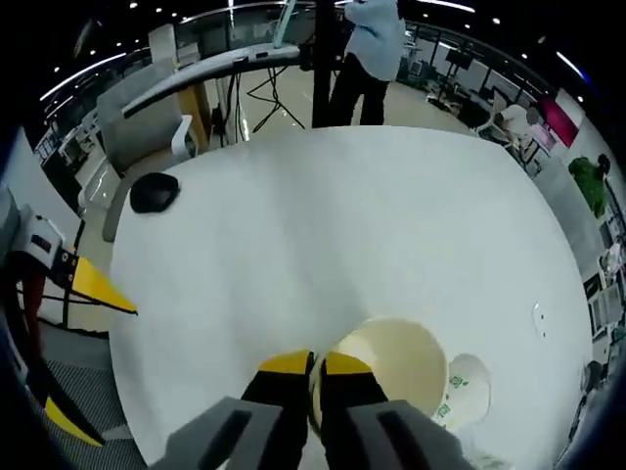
What's the distance to the held cup seen at (391, 362) from the camera position?
A) 12.6 cm
B) 6.0 cm
C) 2.9 cm
A) 12.6 cm
whats closer to the camera pixel (365, 351) or pixel (159, 301)
A) pixel (365, 351)
B) pixel (159, 301)
A) pixel (365, 351)
What's the camera's distance to pixel (432, 178)?
A) 42.0 cm
B) 19.9 cm
C) 28.9 cm
C) 28.9 cm
Between pixel (159, 301) and the held cup seen at (391, 362), what's the distance?
A) 22.5 cm
B) 41.9 cm
C) 78.1 cm
D) 145.4 cm
A) 22.5 cm
Given pixel (379, 170) and pixel (217, 354), return the one farther from the camera.
A) pixel (379, 170)
B) pixel (217, 354)
A) pixel (379, 170)
Estimate how far from the lens pixel (156, 206) is.
A) 21.8 cm
B) 44.4 cm
A) 21.8 cm
